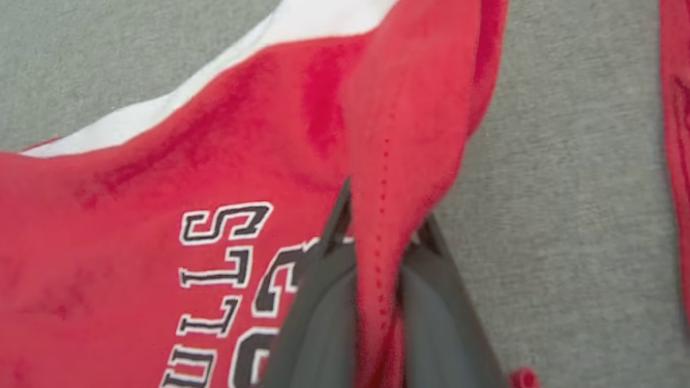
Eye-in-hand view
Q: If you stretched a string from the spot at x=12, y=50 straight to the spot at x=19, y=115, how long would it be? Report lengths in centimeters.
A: 5 centimetres.
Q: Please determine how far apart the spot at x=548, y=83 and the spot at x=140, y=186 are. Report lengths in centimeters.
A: 14 centimetres.
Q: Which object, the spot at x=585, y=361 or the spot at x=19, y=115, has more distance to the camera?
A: The spot at x=19, y=115.
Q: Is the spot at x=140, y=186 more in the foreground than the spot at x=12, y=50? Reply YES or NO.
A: YES.
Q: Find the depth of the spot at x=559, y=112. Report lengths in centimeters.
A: 15 centimetres.
